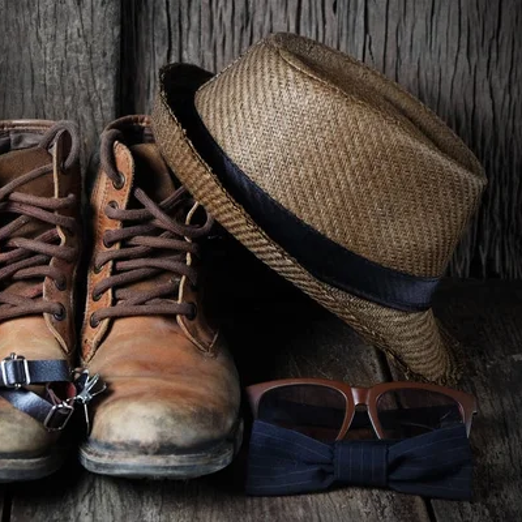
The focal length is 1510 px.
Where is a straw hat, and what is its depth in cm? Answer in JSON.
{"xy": [329, 183], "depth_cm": 93.8}
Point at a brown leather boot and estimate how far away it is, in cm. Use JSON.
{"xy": [152, 322], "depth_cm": 96.4}
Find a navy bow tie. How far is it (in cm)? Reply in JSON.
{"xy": [359, 462], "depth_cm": 91.7}
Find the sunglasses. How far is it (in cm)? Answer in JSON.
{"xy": [346, 399], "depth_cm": 95.6}
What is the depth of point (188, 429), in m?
0.892
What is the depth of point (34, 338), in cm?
94.5
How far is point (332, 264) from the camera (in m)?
0.948
